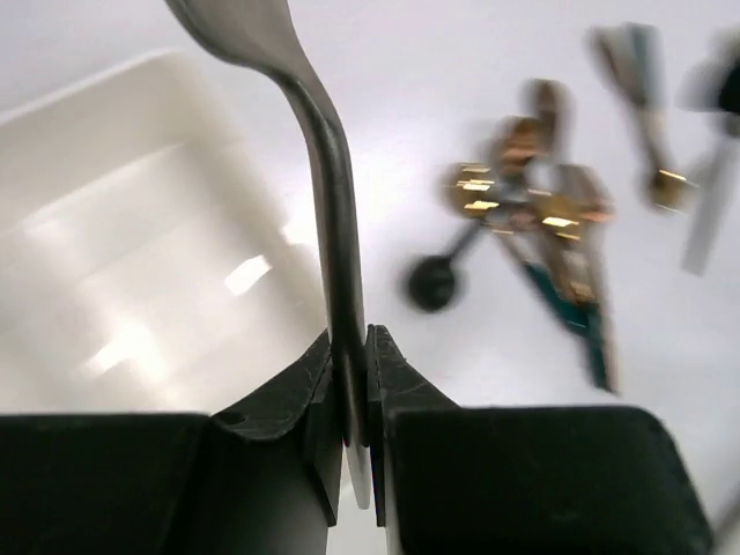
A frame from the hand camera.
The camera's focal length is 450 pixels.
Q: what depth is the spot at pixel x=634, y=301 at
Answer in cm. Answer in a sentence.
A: Measured from the camera, the spot at pixel x=634, y=301 is 42.4cm away.
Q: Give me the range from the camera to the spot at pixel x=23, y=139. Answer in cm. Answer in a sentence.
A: Relative to the camera, the spot at pixel x=23, y=139 sits at a depth of 24.2cm.
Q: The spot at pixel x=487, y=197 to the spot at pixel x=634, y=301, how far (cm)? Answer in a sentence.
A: In the real scene, the spot at pixel x=487, y=197 and the spot at pixel x=634, y=301 are separated by 17.9cm, point to point.
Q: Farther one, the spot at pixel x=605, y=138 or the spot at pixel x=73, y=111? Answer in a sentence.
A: Of the spot at pixel x=605, y=138 and the spot at pixel x=73, y=111, the one sitting further away is the spot at pixel x=605, y=138.
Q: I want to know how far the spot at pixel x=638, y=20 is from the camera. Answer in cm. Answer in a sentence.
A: From the look of it, the spot at pixel x=638, y=20 is 45.0cm from the camera.
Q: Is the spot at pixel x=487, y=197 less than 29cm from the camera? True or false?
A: False
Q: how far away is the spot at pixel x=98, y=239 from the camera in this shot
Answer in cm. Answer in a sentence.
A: The depth of the spot at pixel x=98, y=239 is 31.1cm.
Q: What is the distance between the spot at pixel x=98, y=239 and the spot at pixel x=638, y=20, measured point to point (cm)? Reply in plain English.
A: Straight-line distance, the spot at pixel x=98, y=239 to the spot at pixel x=638, y=20: 53.2cm.
